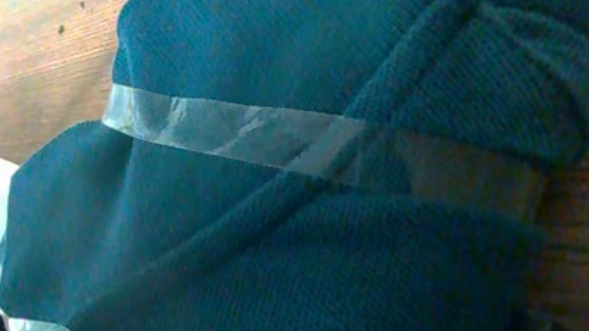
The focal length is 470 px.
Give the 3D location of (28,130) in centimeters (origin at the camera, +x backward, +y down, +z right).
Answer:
(-25.4, -2.1, -15.5)

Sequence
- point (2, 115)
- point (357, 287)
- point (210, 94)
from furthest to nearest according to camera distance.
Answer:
point (2, 115) → point (210, 94) → point (357, 287)

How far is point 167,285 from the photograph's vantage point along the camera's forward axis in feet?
0.281

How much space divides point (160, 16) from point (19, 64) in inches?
9.01

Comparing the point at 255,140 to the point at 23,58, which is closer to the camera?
the point at 255,140

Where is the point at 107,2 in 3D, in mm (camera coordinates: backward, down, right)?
(-248, -91, -104)

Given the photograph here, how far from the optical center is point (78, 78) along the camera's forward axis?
0.241m

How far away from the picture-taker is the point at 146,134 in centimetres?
10.5

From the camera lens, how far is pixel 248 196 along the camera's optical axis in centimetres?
8.7

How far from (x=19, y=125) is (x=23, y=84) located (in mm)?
30

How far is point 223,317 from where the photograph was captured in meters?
0.081

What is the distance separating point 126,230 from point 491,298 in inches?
2.76

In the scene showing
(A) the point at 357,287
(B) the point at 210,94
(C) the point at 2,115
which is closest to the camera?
(A) the point at 357,287

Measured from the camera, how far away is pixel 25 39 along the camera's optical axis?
11.46 inches

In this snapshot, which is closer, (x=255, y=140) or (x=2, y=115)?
(x=255, y=140)

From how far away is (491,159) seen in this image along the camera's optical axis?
82mm

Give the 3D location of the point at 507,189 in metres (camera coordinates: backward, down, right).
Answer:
(-0.084, 0.004, 0.035)

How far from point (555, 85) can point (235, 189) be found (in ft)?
0.187

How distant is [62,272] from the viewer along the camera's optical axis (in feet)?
0.344

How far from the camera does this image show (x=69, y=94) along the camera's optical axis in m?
0.242

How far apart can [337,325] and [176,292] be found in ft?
0.099

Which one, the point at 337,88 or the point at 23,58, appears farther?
the point at 23,58

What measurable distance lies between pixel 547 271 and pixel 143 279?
0.091m
